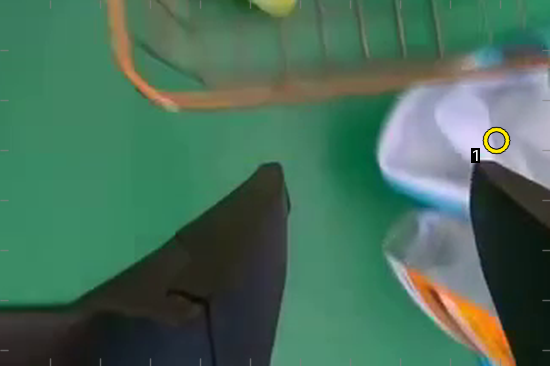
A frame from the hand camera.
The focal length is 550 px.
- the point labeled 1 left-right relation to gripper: right
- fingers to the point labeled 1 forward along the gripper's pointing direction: 15 cm
